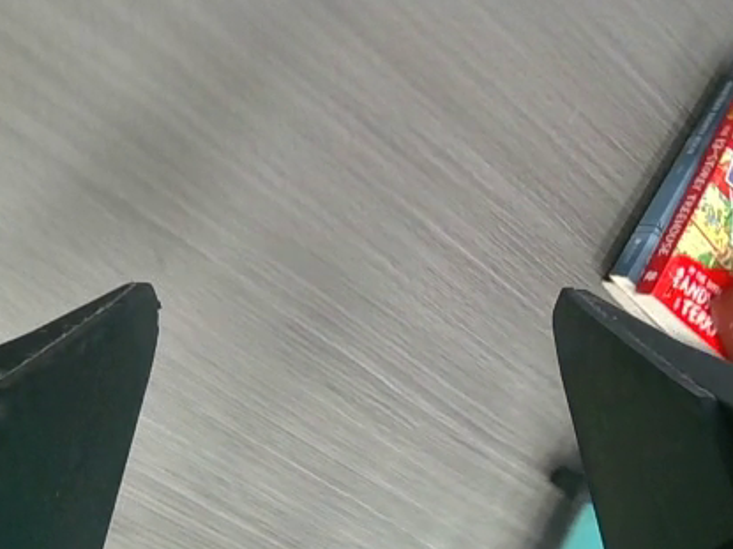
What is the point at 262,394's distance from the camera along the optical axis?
1.228ft

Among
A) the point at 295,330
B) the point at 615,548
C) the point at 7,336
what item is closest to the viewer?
the point at 615,548

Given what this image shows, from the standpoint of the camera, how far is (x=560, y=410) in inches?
17.94

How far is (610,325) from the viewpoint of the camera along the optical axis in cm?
11.9

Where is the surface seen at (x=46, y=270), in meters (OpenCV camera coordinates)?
(-0.152, -0.002, 0.328)

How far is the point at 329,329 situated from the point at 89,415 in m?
0.273

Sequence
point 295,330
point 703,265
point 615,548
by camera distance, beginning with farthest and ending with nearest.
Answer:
point 703,265 → point 295,330 → point 615,548

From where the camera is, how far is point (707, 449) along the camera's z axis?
8.6 cm

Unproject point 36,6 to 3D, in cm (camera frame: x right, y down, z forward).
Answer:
(-15.7, -12.7, 31.7)

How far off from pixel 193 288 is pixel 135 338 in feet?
0.733

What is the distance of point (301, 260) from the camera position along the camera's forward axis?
0.378m

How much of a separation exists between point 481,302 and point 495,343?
0.027 metres

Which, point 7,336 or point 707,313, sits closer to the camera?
point 7,336

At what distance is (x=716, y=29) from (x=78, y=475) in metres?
0.535

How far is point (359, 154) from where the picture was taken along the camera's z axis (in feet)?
1.272

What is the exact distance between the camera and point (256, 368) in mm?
372

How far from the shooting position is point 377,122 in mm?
391

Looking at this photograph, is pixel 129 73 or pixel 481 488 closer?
pixel 129 73

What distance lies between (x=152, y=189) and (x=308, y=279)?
0.095 meters

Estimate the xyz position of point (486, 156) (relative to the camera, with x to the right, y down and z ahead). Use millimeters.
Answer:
(74, -73, 422)

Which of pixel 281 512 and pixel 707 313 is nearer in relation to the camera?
pixel 281 512

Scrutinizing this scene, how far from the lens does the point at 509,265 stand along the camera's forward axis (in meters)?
0.433

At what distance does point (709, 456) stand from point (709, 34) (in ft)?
1.641
